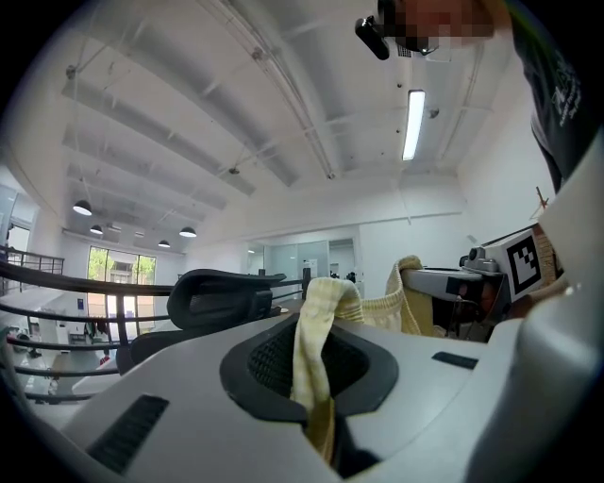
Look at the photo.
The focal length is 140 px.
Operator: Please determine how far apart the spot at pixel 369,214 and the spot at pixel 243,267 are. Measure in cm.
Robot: 417
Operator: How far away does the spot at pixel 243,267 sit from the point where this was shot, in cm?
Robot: 465
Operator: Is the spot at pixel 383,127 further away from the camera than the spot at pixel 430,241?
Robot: no
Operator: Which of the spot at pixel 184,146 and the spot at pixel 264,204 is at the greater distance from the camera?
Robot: spot at pixel 264,204
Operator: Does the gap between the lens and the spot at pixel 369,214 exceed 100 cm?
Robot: yes
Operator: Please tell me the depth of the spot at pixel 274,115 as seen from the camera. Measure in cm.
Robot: 197
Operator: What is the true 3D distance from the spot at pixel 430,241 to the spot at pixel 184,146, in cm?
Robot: 577
